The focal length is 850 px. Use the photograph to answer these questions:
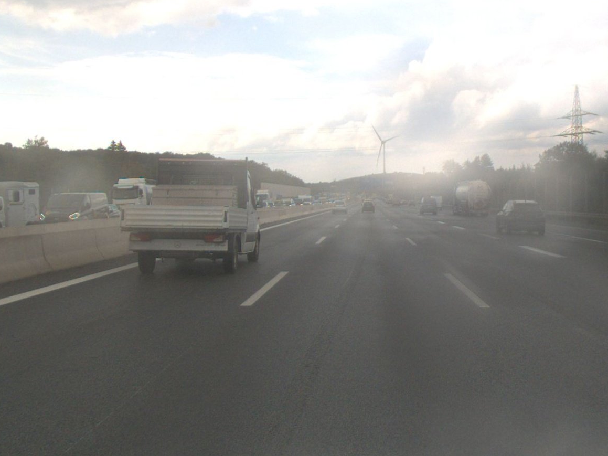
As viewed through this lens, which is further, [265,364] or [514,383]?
[265,364]

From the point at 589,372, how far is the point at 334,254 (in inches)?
660

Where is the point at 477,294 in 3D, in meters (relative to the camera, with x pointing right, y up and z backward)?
(2.81, -1.04, -13.60)

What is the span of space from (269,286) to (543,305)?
5069mm

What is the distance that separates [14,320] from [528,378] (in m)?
6.59

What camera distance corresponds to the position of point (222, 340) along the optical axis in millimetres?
9251

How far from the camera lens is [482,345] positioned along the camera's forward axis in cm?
886

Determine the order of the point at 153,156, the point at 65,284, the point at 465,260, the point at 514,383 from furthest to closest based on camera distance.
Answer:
the point at 465,260 > the point at 153,156 > the point at 65,284 > the point at 514,383

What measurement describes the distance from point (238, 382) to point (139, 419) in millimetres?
1244

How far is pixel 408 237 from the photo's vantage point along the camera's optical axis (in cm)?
3475

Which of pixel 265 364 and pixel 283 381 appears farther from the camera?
pixel 265 364

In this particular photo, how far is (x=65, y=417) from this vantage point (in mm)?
6078

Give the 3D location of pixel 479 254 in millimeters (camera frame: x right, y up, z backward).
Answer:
(4995, -733, -23912)

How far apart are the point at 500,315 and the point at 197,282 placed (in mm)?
6149

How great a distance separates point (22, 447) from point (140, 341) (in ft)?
12.5

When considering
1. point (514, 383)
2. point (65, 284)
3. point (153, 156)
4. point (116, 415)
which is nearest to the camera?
point (116, 415)

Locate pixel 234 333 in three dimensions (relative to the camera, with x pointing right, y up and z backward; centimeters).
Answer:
(-77, -112, -959)

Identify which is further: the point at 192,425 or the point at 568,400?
the point at 568,400

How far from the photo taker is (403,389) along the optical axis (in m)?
6.77

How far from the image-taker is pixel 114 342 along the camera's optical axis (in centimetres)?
916

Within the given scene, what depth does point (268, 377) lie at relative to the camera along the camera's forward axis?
7.35 metres

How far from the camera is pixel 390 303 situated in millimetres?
12792

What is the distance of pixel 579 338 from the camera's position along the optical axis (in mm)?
9198
